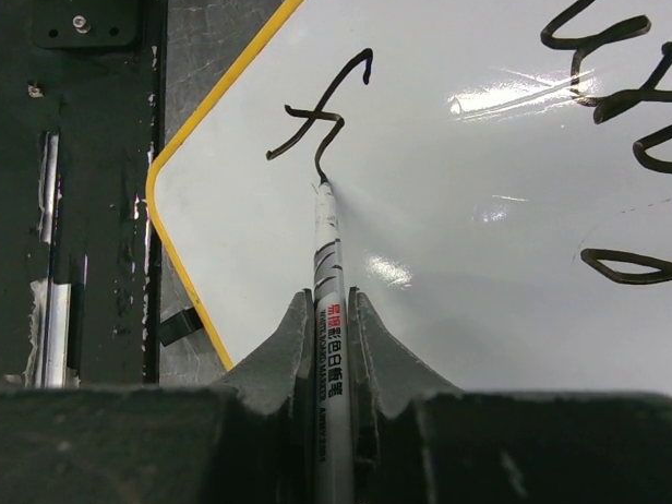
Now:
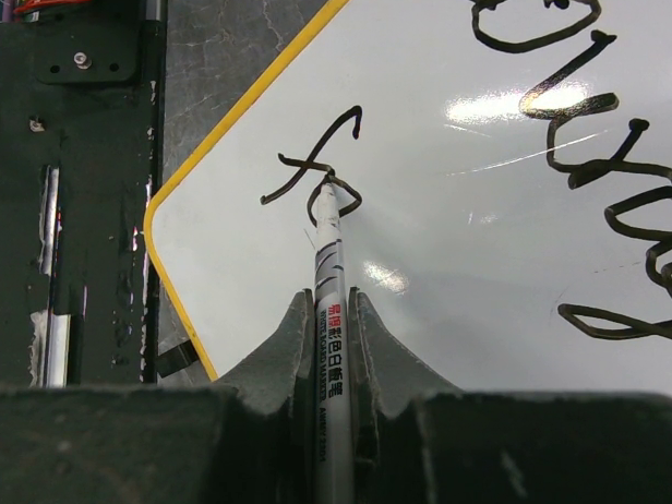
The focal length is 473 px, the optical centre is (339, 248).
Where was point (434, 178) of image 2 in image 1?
[449, 121]
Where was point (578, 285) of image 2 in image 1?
[603, 227]
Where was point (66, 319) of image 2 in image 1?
[66, 288]
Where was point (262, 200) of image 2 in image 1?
[268, 155]
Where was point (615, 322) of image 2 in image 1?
[643, 265]
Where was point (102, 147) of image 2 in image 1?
[102, 114]
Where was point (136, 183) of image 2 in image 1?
[138, 150]
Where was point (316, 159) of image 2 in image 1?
[325, 109]
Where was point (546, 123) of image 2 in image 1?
[570, 54]
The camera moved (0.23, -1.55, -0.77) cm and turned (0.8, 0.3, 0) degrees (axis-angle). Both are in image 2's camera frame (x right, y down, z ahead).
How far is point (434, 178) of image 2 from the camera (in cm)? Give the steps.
In image 1: (449, 121)
Lens distortion: small
Without the rotation = (449, 121) rotated by (-0.8, -0.3, 0) degrees = (446, 128)
Disparity in y = 128 - 178 = -50 px
Pixels from centre = 128 - 248 = -120 px
Depth = (focal length * move down - pixels from centre * move ahead) / disparity = (473 * (-1.55) - (-120) * (-0.77)) / (-50) = (-733.15 - 92.4) / (-50) = -825.55 / (-50) = 16.5 cm
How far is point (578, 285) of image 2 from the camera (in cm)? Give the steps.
In image 1: (603, 227)
Lens distortion: small
Without the rotation = (603, 227) rotated by (-0.8, -0.3, 0) degrees = (600, 234)
Disparity in y = 234 - 285 = -51 px
Pixels from centre = 234 - 248 = -14 px
Depth = (focal length * move down - pixels from centre * move ahead) / disparity = (473 * (-1.55) - (-14) * (-0.77)) / (-51) = (-733.15 - 10.78) / (-51) = -743.93 / (-51) = 14.6 cm
